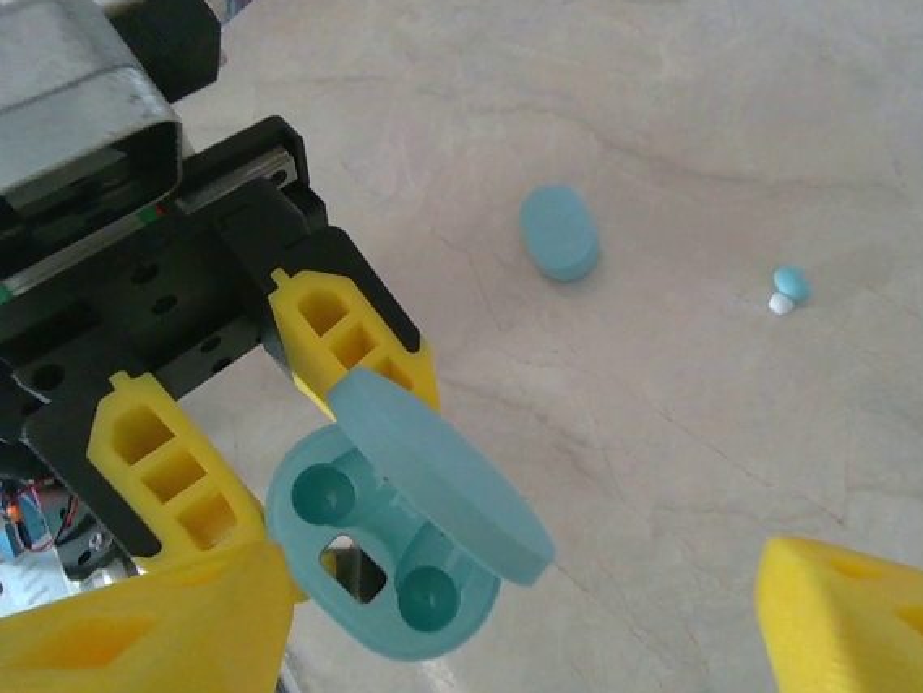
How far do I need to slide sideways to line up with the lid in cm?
2.1 cm left, roughly.
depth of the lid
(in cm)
The depth is 12.0 cm.
